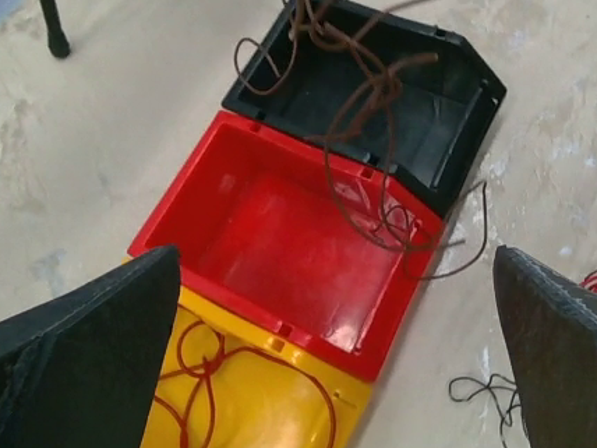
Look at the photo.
The TCP must translate sideways to align with the yellow bin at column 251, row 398, by 3 inches to the left.
The gripper's remaining advance to be level with the red tray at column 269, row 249 is 6 inches.
For alignment with the red tray, the direction of travel is left.
